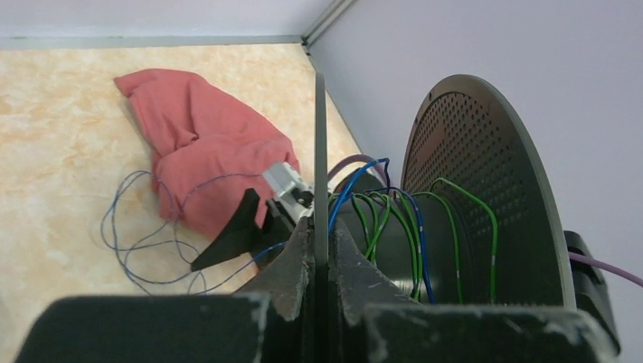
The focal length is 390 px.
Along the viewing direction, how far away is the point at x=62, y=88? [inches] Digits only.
21.5

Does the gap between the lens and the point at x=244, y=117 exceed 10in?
yes

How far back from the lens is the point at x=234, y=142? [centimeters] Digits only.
67.6

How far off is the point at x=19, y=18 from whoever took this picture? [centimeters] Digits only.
53.0

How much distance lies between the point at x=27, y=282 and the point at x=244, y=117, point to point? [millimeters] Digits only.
423

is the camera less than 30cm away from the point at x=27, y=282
no

